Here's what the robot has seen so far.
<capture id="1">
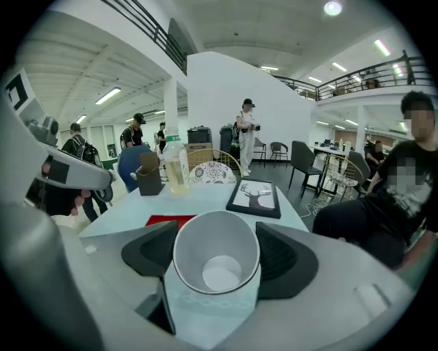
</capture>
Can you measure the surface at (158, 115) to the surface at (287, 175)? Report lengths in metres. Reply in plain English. 5.37 metres or so.
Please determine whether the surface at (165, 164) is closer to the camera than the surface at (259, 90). Yes
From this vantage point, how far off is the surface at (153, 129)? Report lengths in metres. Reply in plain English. Looks like 4.20 metres.
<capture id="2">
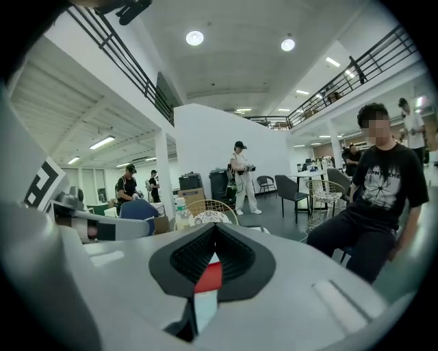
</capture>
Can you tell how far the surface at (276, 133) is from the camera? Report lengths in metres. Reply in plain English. 3.19 metres from the camera.
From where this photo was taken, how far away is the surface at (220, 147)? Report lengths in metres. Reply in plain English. Close to 3.15 metres.
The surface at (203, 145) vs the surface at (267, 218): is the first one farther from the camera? Yes
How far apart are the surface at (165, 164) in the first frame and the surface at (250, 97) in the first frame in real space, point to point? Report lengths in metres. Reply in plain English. It comes to 3.07 metres.
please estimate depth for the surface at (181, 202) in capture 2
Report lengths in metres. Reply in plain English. The surface at (181, 202) in capture 2 sits about 0.44 metres away.
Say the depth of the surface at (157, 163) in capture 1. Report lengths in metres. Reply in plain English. Approximately 0.39 metres.
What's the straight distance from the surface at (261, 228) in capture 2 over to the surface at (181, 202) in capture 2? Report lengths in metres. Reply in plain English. That's roughly 0.41 metres.
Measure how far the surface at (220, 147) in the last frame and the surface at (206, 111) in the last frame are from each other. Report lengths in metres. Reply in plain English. The distance is about 1.40 metres.
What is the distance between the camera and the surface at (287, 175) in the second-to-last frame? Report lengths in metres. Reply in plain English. 2.01 metres, roughly.
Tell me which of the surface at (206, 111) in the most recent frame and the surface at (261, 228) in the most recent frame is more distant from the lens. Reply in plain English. Farther: the surface at (206, 111) in the most recent frame
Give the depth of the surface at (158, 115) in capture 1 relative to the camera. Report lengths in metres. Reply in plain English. Its depth is about 4.01 metres.
